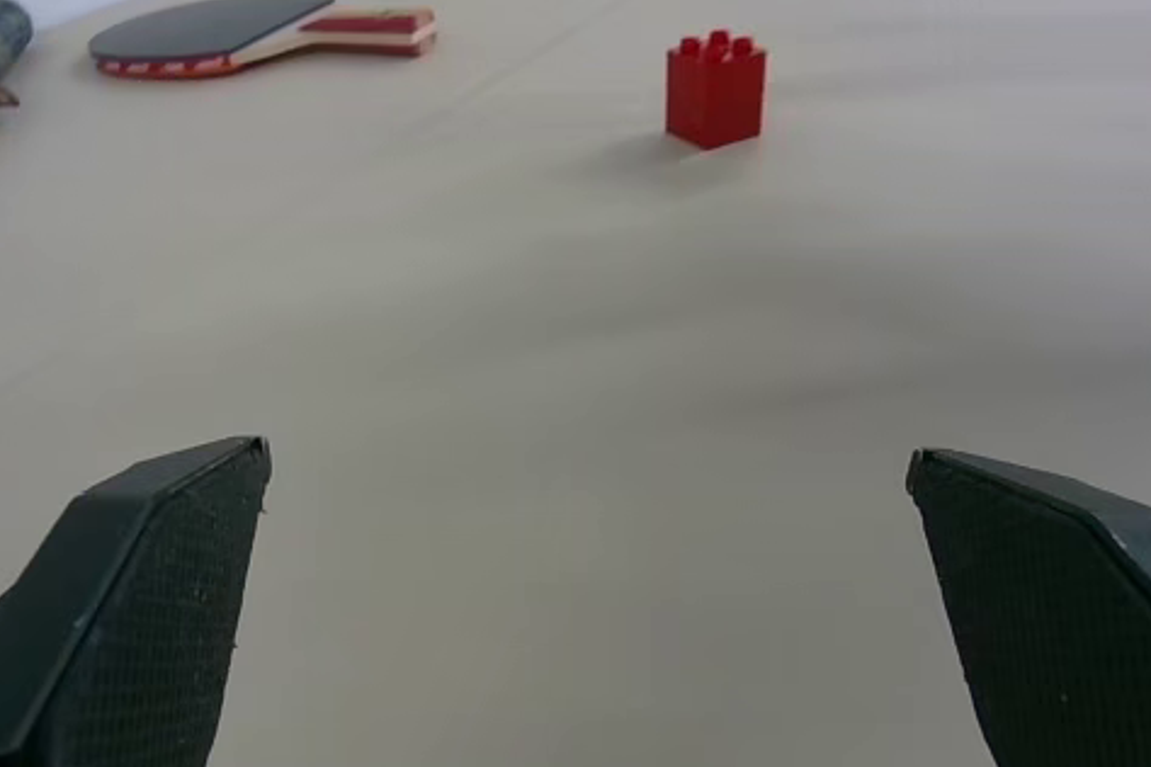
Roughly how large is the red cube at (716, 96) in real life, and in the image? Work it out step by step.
Actual size ~ 4.9 cm
Edge pixels: (716, 30), (716, 146)
Size in pixels = 146 - 30 = 116 px
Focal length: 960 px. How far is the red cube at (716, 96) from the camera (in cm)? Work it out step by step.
Depth = focal length * actual size / size in pixels = 960 * 4.9 / 116 = 40.6 cm
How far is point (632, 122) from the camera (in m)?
0.447
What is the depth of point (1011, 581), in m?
0.084
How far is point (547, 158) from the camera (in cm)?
42.2
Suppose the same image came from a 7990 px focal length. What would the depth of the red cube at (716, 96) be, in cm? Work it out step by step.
Depth = focal length * actual size / size in pixels = 7990 * 4.9 / 116 = 337.5 cm
